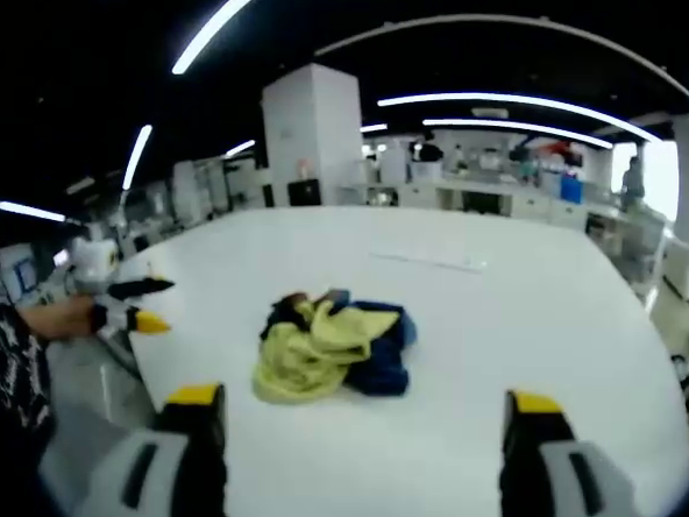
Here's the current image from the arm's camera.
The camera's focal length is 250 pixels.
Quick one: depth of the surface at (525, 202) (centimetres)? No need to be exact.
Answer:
Approx. 177 centimetres
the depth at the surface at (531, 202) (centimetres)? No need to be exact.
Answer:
Approx. 174 centimetres
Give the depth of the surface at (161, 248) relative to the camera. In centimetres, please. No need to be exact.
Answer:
Approx. 121 centimetres
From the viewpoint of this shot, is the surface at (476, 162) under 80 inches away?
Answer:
No
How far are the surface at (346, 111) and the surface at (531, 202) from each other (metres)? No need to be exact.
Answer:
Approx. 2.61 metres
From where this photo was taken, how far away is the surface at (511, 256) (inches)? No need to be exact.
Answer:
Approx. 21 inches
